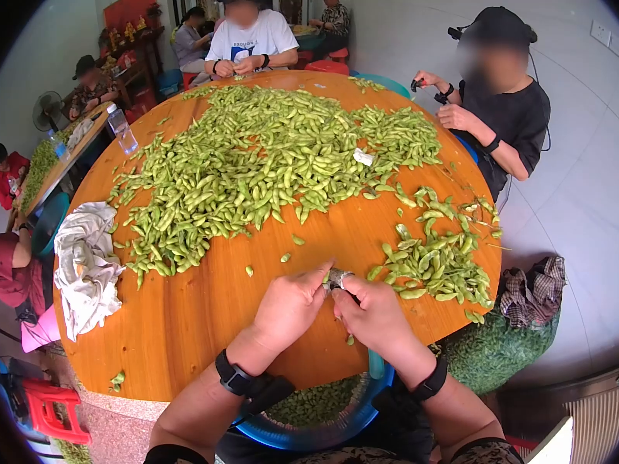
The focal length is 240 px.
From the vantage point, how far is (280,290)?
0.272 metres

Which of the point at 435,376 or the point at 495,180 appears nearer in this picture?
the point at 435,376

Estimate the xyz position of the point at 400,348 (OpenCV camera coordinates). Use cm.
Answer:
(9.6, 12.7, 22.2)

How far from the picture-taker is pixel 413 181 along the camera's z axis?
0.492 metres

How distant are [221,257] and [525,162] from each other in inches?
35.21

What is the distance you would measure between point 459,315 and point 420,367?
0.174 m

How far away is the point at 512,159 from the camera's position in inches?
20.57

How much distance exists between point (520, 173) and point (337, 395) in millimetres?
872

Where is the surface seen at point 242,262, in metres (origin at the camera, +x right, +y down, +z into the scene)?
(-0.114, 0.051, 0.389)

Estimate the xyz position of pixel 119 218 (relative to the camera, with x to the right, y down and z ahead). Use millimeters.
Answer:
(-459, -32, 436)

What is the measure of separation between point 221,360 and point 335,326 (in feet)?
0.558

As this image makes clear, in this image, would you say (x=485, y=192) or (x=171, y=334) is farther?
(x=485, y=192)

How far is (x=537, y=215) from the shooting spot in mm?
631

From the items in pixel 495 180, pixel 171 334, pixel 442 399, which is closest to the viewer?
pixel 442 399

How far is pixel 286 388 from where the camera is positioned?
0.860 feet

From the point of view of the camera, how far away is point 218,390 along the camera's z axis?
0.224 m

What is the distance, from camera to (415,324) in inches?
12.99

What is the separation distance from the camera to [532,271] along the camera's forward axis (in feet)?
2.123

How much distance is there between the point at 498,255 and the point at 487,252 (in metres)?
0.035

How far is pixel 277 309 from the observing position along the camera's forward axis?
0.265 meters

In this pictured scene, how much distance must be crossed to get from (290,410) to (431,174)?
66.9cm

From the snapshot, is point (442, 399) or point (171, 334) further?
point (171, 334)

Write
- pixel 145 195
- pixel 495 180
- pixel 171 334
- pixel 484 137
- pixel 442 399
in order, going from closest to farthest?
pixel 442 399 → pixel 171 334 → pixel 145 195 → pixel 484 137 → pixel 495 180
